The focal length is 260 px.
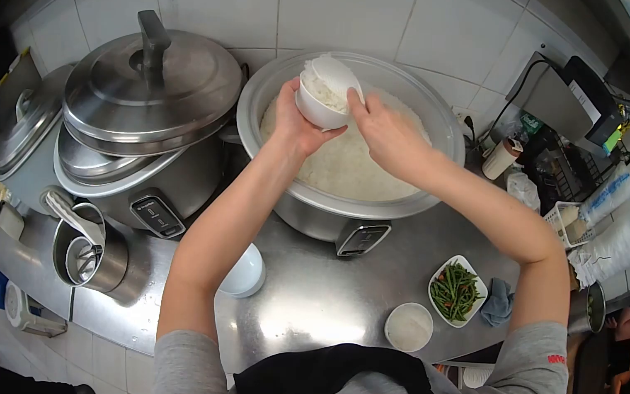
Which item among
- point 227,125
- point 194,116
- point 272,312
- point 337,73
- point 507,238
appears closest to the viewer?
point 507,238

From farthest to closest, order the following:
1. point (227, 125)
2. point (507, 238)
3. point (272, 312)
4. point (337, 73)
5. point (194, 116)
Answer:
point (272, 312), point (227, 125), point (194, 116), point (337, 73), point (507, 238)

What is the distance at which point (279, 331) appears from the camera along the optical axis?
1.549 ft

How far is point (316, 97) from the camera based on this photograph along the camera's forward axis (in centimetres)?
32.6

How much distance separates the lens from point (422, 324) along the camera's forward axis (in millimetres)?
429

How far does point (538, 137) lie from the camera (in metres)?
0.62

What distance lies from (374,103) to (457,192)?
5.83 inches

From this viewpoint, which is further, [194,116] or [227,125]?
[227,125]

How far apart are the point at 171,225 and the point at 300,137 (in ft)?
1.08

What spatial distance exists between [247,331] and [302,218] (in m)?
0.28

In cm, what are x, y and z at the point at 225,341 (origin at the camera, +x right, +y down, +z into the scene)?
(-18.9, 30.1, 44.7)

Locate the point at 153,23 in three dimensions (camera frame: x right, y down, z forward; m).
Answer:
(-0.299, -0.307, 0.310)

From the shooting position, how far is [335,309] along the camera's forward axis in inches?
20.03

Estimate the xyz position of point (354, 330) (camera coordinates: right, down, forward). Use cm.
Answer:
(8.0, 28.0, 47.9)

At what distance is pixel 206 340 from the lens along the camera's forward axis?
20.1 centimetres

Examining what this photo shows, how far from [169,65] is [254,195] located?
1.082 feet

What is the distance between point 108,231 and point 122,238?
0.171 feet

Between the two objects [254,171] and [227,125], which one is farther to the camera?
[227,125]

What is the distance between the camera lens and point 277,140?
29.5cm

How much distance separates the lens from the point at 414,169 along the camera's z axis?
0.26 metres

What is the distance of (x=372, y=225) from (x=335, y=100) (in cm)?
19.5

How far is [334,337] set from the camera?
46.9 centimetres

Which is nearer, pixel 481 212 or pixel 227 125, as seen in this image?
pixel 481 212
